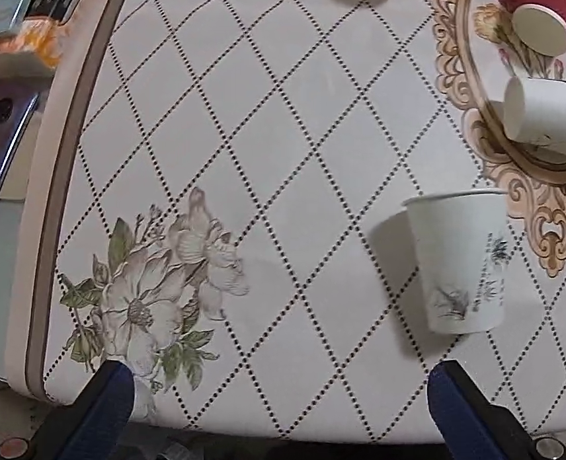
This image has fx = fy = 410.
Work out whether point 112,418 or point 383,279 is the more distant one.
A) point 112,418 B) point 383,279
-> B
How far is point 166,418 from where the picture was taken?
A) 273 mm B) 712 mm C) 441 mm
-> A
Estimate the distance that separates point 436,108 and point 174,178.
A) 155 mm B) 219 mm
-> B
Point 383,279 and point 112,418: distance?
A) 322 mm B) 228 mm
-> B
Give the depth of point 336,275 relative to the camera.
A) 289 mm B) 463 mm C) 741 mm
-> A
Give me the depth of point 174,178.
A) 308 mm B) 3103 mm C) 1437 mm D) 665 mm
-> A
